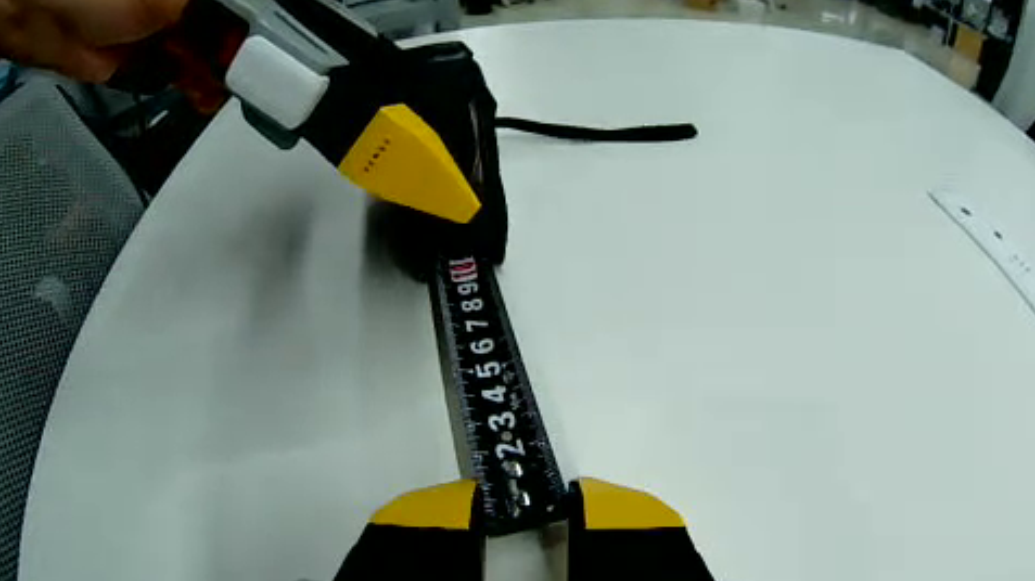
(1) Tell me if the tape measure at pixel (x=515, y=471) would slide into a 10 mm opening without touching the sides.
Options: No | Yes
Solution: No
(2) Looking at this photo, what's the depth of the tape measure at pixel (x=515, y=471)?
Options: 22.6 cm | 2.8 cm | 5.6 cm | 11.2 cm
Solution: 11.2 cm
